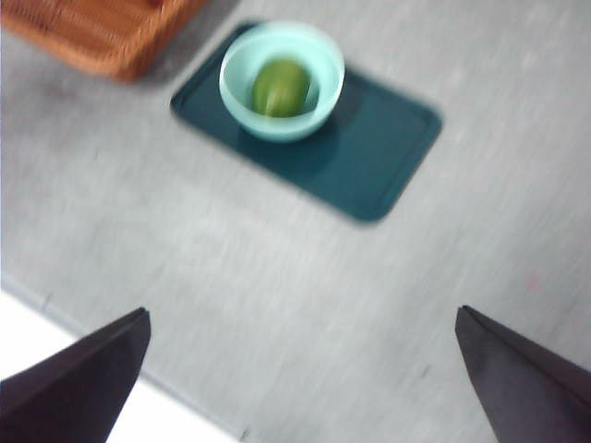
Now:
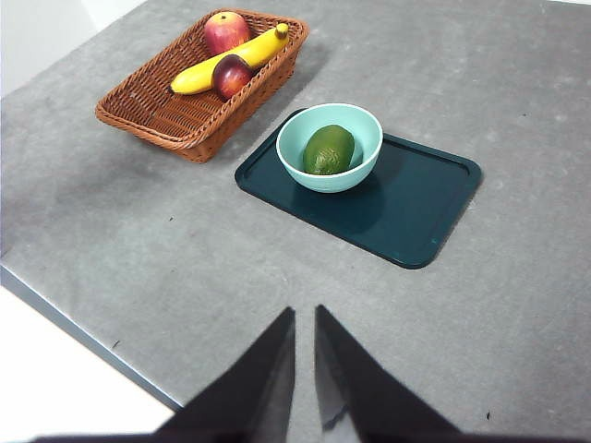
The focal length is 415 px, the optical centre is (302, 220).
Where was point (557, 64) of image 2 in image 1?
out of view
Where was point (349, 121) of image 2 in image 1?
[306, 49]
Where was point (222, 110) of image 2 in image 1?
[151, 19]
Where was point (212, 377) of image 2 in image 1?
[157, 337]
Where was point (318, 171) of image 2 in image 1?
[268, 112]
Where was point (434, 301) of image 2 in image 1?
[383, 260]
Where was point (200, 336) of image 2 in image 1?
[141, 294]
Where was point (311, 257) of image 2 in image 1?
[260, 209]
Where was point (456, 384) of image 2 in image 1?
[398, 343]
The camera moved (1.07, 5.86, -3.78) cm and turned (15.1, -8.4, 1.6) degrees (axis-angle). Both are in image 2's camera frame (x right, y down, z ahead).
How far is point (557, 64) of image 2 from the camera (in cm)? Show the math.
Match in image 1: out of view, so can't triangulate
Estimated depth ≈ 57.5 cm
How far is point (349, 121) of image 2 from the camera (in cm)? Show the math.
Match in image 1: (306, 49)
Lens distortion: small
Corrected for the turn = (306, 49) rotated by (-15.1, 8.4, -1.6) degrees = (362, 165)
Disparity in y = 165 − 121 = 44 px
Pixels from centre = 165 − 220 = -55 px
Depth = (focal length × move down − pixels from centre × move ahead) ÷ disparity = (415 × 5.86 − (-55) × (-3.78)) ÷ 44 = (2431.9 − 207.9) ÷ 44 = 2224 ÷ 44 = 50.5 cm
